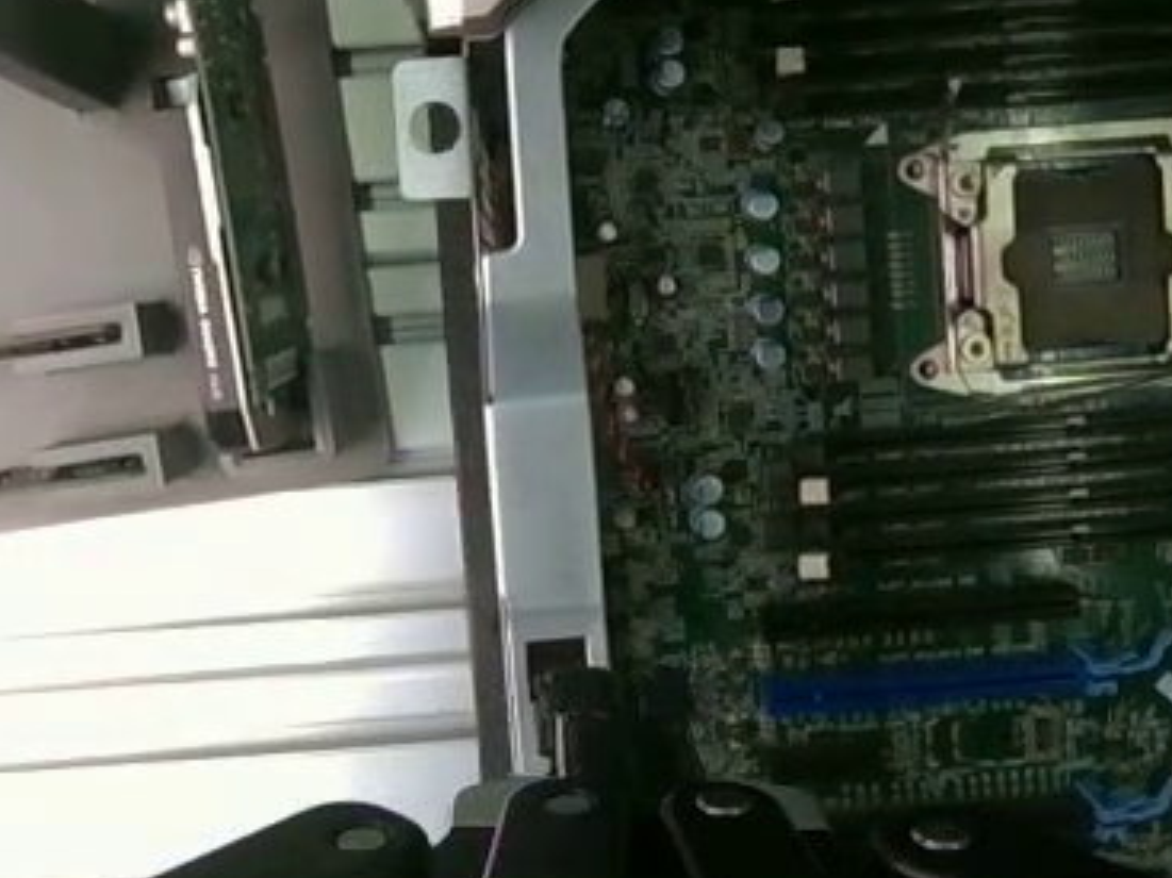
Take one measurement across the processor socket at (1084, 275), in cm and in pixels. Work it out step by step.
True size ≈ 7.3 cm
Opposite edges: (1075, 126), (1092, 384)
Size in pixels = √((1092 − 1075)² + (384 − 126)²) = 259 px
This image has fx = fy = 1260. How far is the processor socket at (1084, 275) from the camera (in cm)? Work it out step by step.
Depth = focal length × true size ÷ size in pixels = 1260 × 7.3 ÷ 259 = 35.5 cm
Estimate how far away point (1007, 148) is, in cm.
35.3
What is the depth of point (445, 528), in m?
0.37
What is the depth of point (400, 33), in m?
0.37
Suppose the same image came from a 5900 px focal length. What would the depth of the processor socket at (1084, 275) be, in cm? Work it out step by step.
Depth = focal length × true size ÷ size in pixels = 5900 × 7.3 ÷ 259 = 166.3 cm
